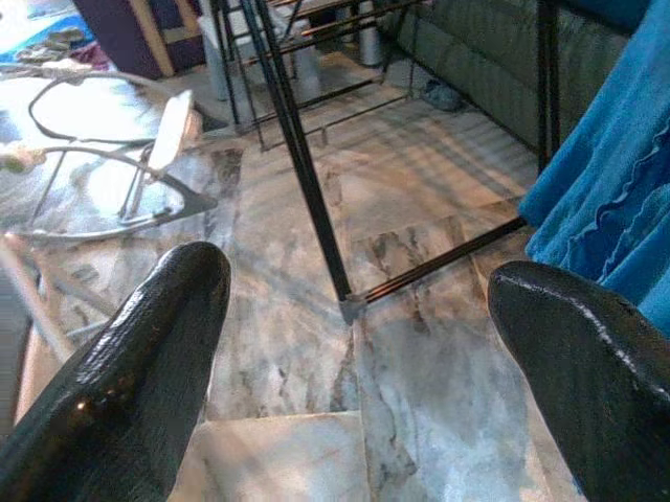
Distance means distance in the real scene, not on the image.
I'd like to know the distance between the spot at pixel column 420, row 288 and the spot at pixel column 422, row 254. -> Straight line: 98 millimetres.
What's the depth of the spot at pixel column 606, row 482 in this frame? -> 67 millimetres.
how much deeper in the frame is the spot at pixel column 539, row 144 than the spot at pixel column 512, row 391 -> Around 178 millimetres, I think.
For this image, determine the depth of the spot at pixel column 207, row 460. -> About 790 millimetres from the camera.
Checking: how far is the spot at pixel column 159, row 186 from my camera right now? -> It's about 1248 millimetres away.
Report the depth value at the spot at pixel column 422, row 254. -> 1044 millimetres or so.
